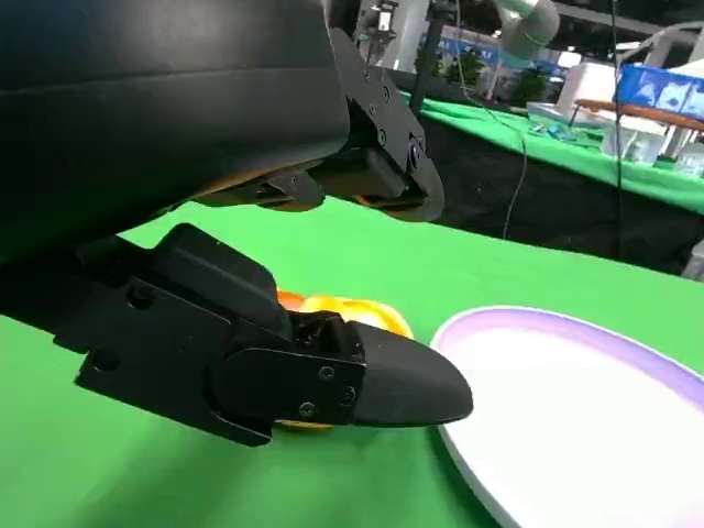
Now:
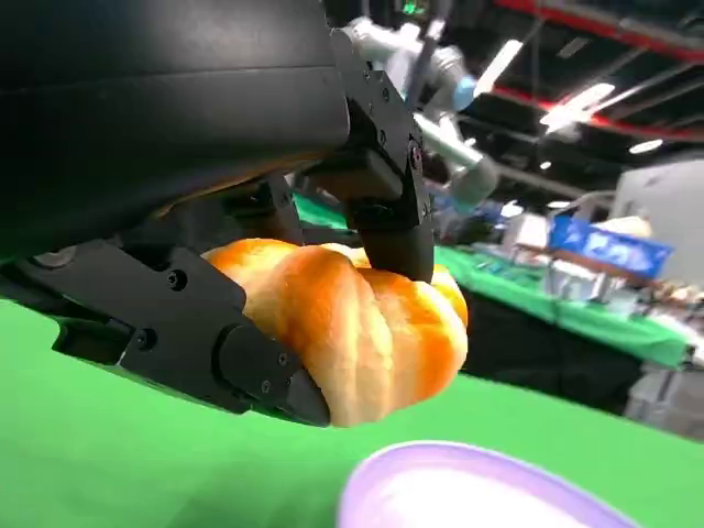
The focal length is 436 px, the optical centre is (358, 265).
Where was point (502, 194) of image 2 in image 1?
[560, 40]
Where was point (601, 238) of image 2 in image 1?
[679, 86]
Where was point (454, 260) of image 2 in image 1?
[508, 124]
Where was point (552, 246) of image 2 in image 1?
[620, 100]
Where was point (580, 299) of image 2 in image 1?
[647, 158]
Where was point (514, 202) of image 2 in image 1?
[572, 49]
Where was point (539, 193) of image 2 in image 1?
[604, 34]
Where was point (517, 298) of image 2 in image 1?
[577, 162]
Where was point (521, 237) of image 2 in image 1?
[582, 91]
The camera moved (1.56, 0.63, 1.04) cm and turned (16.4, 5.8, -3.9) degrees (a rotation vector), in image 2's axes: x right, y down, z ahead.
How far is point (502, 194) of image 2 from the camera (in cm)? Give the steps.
Same point in image 1: (560, 40)
Lens distortion: small
With the camera's turn undone = (560, 40) rotated by (-16.4, -5.8, 3.9) degrees = (502, 197)
Shift in y = 197 - 194 = 3 px, too small to triangulate
Estimated depth ≈ 644.0 cm
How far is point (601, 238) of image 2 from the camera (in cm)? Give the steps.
Same point in image 1: (679, 86)
Lens distortion: small
With the camera's turn undone = (679, 86) rotated by (-16.4, -5.8, 3.9) degrees = (605, 244)
Shift in y = 244 - 238 = 6 px, too small to triangulate
Estimated depth ≈ 92.5 cm
